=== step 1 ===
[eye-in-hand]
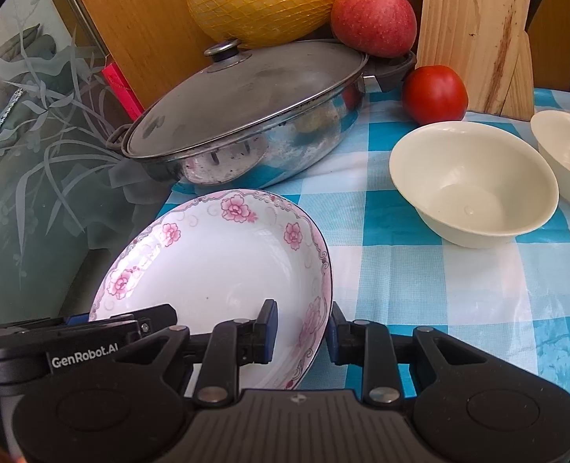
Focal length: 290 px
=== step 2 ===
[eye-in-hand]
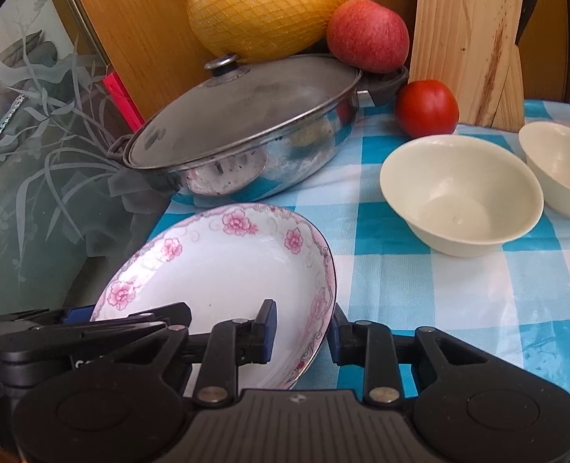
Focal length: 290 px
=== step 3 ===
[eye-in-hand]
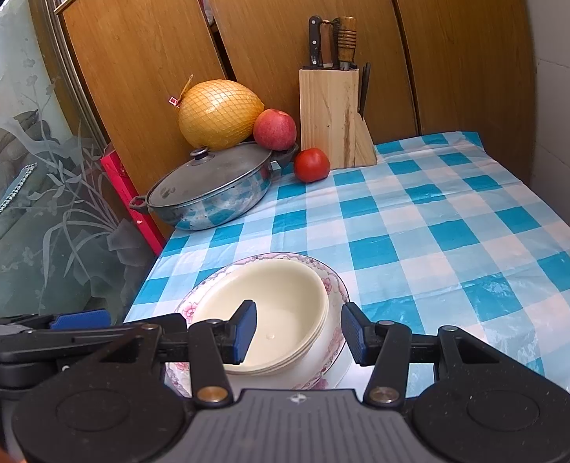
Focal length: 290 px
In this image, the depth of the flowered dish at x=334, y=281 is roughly 217 mm.
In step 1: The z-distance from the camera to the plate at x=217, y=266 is 196 mm.
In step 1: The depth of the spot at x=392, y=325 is 152 mm.
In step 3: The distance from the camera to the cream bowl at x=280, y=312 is 234 mm.
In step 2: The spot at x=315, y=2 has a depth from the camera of 215 mm.
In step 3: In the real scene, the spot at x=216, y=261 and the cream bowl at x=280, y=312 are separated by 227 mm, point to point.
